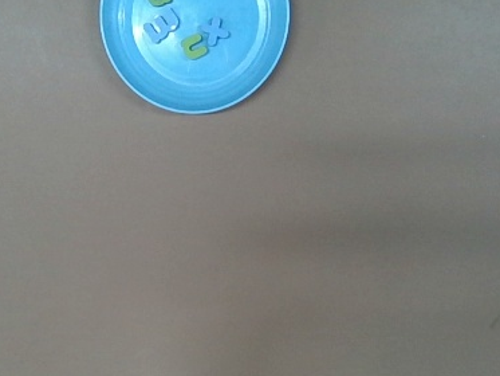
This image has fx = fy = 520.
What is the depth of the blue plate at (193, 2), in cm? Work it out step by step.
True size: about 19.8 cm
Opposite edges: (101, 13), (288, 13)
Apparent size = 288 - 101 = 187 px
Distance = focal length * true size / apparent size = 520 * 19.8 / 187 = 55.1 cm
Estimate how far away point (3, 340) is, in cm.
67.0
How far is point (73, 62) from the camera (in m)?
0.58
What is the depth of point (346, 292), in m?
0.64
